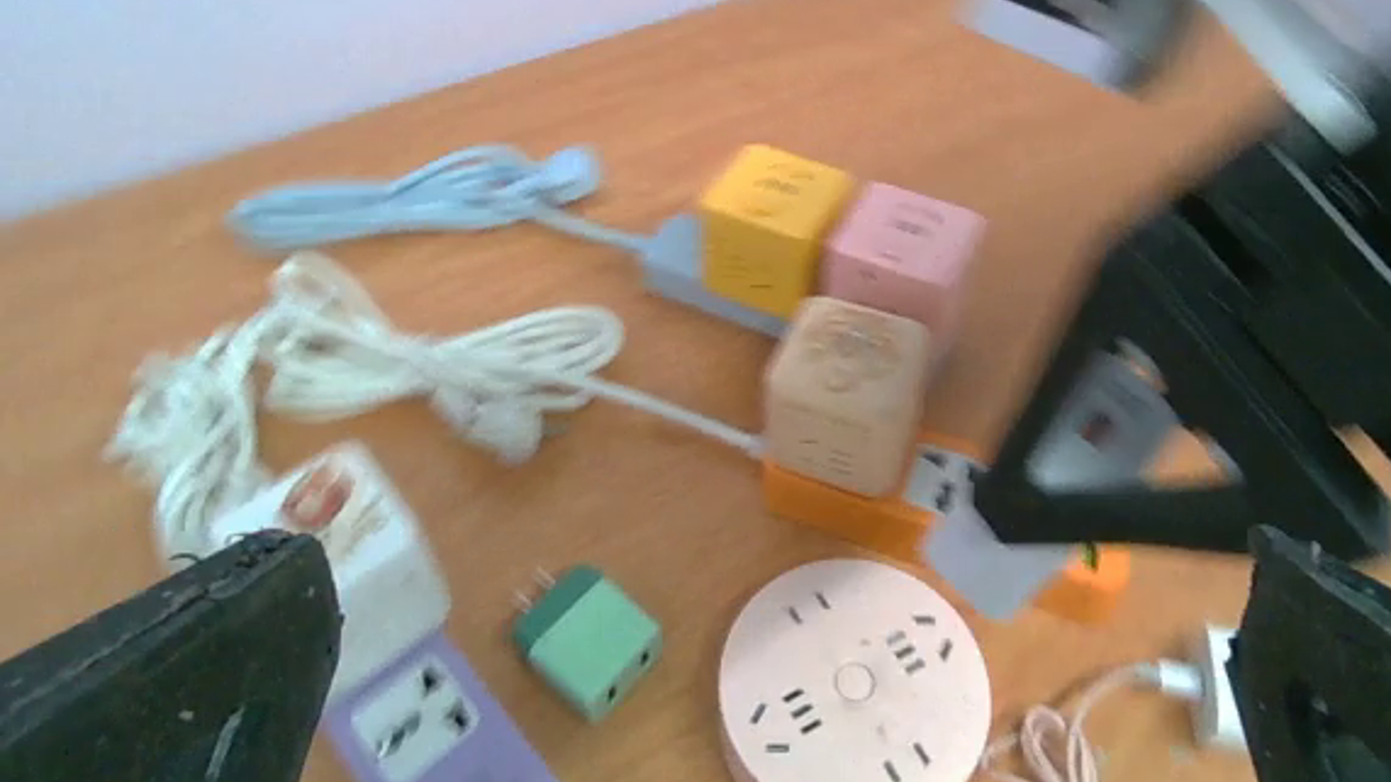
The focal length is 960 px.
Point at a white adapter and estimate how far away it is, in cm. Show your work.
Pixel: (853, 671)
Endpoints: (719, 700), (990, 700)
Span in pixels = 990 − 719 = 271 px
Physical span ≈ 9.9 cm
Distance = focal length × physical span ÷ span in pixels = 960 × 9.9 ÷ 271 = 35.1 cm
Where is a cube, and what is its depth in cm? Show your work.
Pixel: (771, 210)
Endpoints: (736, 300), (791, 157)
Span in pixels = √((791 − 736)² + (300 − 157)²) = 153 px
Physical span ≈ 7.9 cm
Distance = focal length × physical span ÷ span in pixels = 960 × 7.9 ÷ 153 = 49.6 cm
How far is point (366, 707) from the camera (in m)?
0.333
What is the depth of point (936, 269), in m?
0.434
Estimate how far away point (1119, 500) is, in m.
0.184
